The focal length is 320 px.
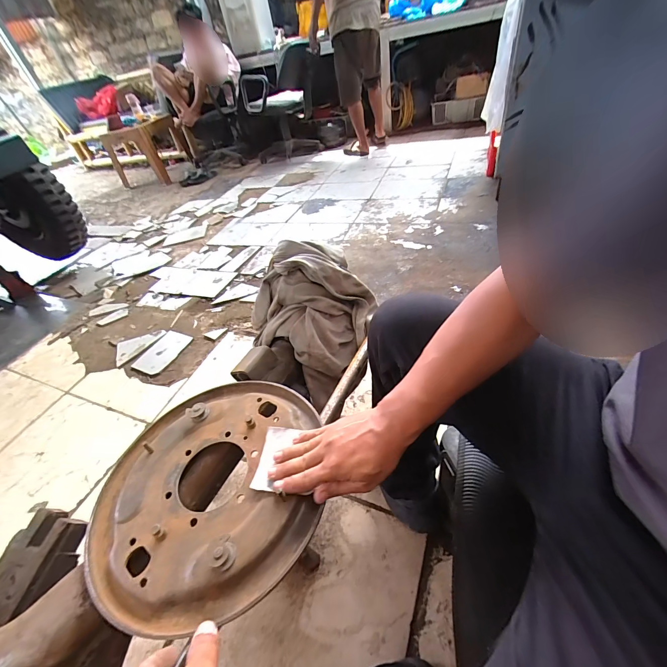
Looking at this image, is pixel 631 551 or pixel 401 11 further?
pixel 401 11

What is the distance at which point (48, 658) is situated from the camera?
0.310 meters

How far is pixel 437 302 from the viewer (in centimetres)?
41.7

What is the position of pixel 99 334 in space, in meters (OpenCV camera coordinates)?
(-0.897, 0.003, 1.229)

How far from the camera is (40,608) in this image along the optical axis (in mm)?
339

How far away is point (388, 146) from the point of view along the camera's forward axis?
196.6 cm

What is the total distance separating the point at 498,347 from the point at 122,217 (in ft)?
8.187

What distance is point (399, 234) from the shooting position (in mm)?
1398

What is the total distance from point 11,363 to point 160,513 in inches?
48.15

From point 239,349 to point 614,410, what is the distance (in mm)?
973

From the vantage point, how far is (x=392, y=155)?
1900mm

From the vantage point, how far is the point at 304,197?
1882 mm

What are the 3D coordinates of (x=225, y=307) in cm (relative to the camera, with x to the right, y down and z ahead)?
(-42.8, -10.2, 126.8)

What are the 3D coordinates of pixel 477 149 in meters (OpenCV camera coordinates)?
(0.746, -0.954, 1.661)

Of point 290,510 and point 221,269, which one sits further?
point 221,269

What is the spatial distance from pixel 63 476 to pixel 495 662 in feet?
3.317

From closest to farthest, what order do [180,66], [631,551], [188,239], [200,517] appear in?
1. [631,551]
2. [200,517]
3. [188,239]
4. [180,66]

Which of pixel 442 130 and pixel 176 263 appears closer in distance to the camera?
pixel 176 263

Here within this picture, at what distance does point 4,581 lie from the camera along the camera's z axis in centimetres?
49.1

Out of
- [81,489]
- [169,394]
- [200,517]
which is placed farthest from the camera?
[169,394]

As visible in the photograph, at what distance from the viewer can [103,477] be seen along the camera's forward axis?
818 millimetres

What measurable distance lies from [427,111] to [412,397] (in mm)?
2019

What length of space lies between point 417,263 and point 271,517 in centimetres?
106.7
